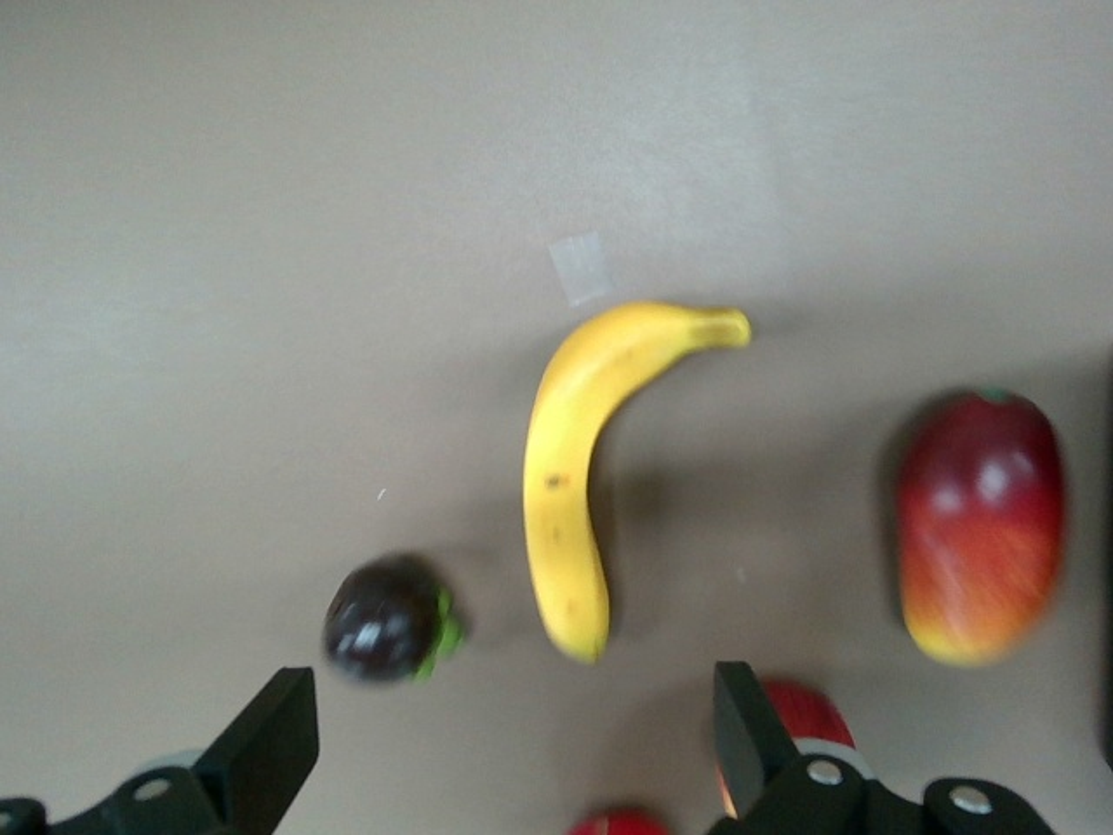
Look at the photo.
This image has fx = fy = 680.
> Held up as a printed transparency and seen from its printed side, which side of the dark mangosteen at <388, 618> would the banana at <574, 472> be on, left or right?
right
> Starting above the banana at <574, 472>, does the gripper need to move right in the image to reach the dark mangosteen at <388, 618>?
no
